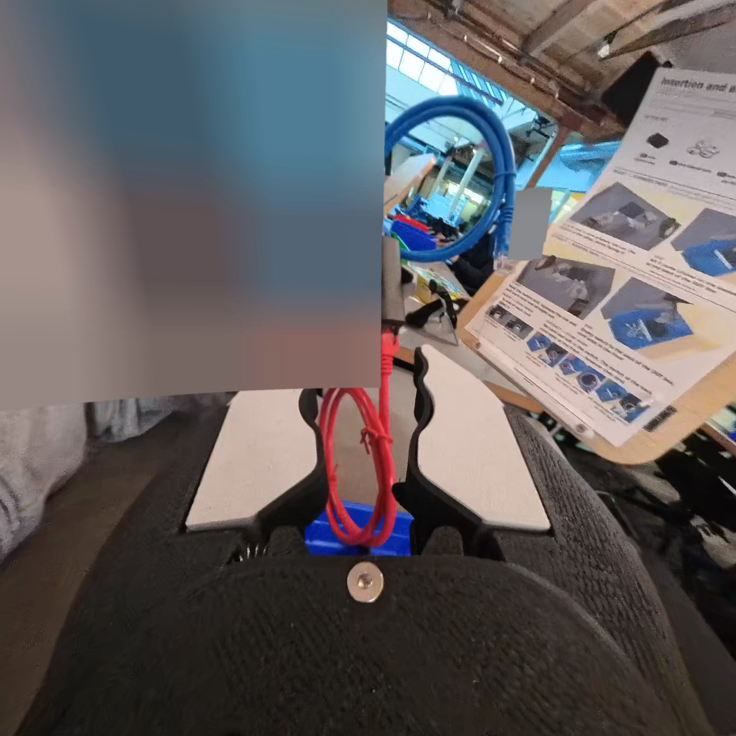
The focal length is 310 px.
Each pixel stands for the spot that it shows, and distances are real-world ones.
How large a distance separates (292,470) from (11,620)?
29.2cm

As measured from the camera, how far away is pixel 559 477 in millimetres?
71

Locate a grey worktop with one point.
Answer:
(458, 358)

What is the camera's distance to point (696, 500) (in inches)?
62.48

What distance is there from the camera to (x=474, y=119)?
0.177m

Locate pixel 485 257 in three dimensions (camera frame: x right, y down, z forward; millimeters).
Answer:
(779, -733, 2039)

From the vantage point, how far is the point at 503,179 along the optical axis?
17.9cm

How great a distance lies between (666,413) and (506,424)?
1.461ft

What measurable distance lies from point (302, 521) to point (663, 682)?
6.5 centimetres

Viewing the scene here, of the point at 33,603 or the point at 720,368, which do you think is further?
the point at 720,368

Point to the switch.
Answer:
[392,286]

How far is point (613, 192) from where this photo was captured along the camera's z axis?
0.467 metres

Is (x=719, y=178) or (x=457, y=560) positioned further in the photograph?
(x=719, y=178)

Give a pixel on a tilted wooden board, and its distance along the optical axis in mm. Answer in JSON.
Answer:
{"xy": [477, 308], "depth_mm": 550}

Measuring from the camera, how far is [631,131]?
1.447ft

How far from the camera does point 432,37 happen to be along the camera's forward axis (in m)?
4.423

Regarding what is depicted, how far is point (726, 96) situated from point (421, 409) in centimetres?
58.6

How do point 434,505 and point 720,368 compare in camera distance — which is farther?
point 720,368

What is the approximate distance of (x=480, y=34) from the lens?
172.98 inches

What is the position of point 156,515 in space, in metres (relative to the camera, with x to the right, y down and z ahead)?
(-0.043, 0.030, 0.063)
